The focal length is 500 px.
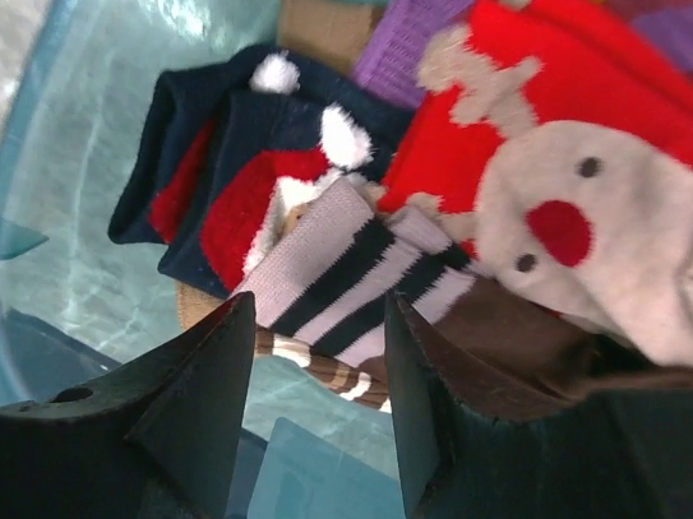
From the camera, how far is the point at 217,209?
162mm

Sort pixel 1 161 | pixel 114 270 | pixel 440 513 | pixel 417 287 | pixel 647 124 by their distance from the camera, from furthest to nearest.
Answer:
pixel 114 270 > pixel 417 287 > pixel 647 124 > pixel 1 161 > pixel 440 513

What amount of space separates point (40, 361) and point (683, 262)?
287 mm

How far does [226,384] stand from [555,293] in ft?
0.368

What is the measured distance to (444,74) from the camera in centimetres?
13.5

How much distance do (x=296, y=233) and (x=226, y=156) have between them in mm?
33

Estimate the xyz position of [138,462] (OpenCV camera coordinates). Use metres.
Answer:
(-0.027, 0.026, 0.065)

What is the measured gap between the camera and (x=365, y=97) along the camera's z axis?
15.8cm

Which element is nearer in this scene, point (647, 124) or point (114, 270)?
point (647, 124)

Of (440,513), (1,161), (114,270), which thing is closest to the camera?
(440,513)

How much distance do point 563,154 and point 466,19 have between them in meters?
0.048

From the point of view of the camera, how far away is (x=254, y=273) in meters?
0.174

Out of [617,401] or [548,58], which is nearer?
[617,401]

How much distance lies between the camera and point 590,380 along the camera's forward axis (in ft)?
0.572

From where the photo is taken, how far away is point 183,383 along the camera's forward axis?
0.271 feet

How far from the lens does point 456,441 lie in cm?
6.1

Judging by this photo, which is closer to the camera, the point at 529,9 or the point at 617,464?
the point at 617,464

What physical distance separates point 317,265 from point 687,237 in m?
0.111

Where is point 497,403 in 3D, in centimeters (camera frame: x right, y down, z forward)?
(2.1, 2.0, 7.0)

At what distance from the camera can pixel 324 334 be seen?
0.626 ft

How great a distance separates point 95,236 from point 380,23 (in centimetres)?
15.6

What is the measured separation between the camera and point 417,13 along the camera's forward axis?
5.71 inches

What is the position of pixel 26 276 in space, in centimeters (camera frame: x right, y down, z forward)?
(-15.5, 0.8, 23.7)
